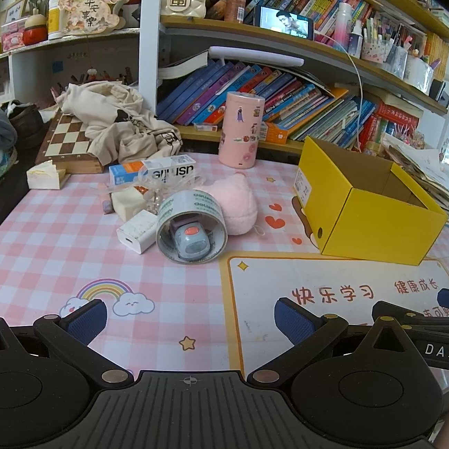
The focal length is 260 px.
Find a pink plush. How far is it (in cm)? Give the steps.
Position in the image: (237, 204)
Opposite edges: (219, 179), (245, 233)
Size in pixels = sqrt((245 - 219)**2 + (233 - 179)**2) = 60 px
True size ~ 8.3 cm
Distance from the camera = focal length * true size / size in pixels = 260 * 8.3 / 60 = 36.0 cm
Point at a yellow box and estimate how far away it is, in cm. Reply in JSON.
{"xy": [373, 214], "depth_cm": 29.6}
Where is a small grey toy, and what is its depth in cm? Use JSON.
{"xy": [188, 238], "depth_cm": 29.6}
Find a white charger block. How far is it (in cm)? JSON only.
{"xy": [138, 230], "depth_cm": 32.5}
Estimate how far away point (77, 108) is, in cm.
42.0
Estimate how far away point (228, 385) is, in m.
0.06
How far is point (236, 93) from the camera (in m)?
0.48
